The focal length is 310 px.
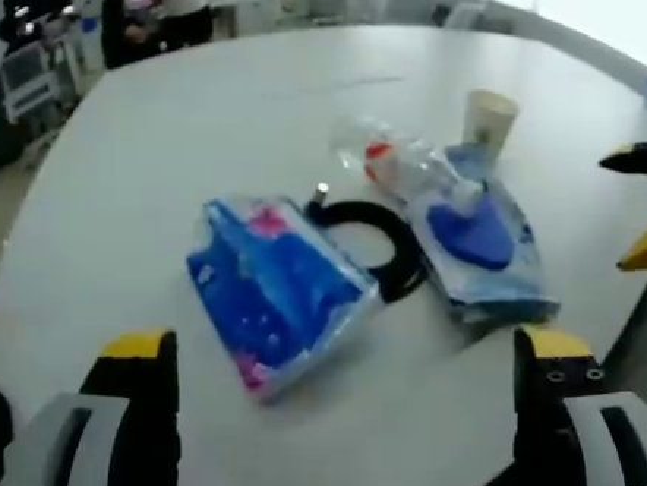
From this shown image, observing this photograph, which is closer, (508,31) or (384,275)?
(384,275)

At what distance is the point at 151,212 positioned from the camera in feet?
0.96

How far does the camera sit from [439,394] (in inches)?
7.00

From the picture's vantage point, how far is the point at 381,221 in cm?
27.7

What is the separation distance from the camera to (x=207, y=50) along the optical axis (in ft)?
2.53

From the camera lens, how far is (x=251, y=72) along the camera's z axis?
57.9 centimetres

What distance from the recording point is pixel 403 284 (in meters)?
0.23

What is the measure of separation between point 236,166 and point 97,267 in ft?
0.64

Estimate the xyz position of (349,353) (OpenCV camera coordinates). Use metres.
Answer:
(0.016, 0.075, 0.202)

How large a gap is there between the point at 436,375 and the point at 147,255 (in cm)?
25.9

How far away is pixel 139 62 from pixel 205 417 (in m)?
1.07

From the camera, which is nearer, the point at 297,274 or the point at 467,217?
the point at 297,274

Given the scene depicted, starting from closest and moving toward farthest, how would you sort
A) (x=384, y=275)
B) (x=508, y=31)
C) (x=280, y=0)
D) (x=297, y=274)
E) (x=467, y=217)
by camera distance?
(x=297, y=274)
(x=384, y=275)
(x=467, y=217)
(x=508, y=31)
(x=280, y=0)

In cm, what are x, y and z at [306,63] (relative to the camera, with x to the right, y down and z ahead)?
(-4.3, -39.5, 61.0)

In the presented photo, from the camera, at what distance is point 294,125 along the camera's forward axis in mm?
410

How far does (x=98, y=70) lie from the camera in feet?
7.74

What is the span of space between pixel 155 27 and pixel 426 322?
266.2cm

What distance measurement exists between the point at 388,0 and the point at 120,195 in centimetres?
249.1

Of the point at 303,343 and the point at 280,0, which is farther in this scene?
the point at 280,0

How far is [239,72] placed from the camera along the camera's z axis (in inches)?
22.96

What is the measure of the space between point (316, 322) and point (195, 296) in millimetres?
117

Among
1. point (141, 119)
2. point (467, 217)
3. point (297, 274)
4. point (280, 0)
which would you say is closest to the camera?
point (297, 274)

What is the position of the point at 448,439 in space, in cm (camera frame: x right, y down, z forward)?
(7.4, 12.7, 15.6)
